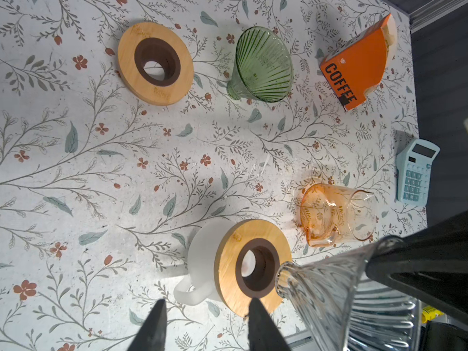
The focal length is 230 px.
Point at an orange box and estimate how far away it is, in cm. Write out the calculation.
Pixel: (353, 67)
Edge pixels: (352, 39), (380, 80)
Apparent span = sqrt((380 - 352)^2 + (80 - 39)^2) = 50 px
Physical span ≈ 8.7 cm
Distance = focal length * physical span / apparent span = 230 * 8.7 / 50 = 40.0 cm
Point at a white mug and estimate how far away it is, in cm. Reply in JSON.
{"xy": [201, 281], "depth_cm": 26.5}
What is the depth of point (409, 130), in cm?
60.7
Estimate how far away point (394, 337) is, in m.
0.175
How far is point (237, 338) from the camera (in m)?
0.344
